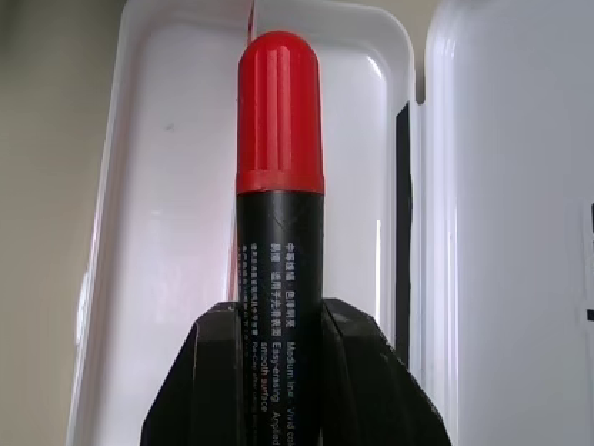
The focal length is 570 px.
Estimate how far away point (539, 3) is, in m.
0.13
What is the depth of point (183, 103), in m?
0.17
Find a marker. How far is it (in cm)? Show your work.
Pixel: (280, 160)
Edge pixels: (239, 294), (320, 294)
Span in the image = 320 - 239 = 81 px
Actual span ≈ 1.6 cm
Depth = focal length × actual span / span in the image = 570 × 1.6 / 81 = 11.3 cm
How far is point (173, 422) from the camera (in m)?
0.09
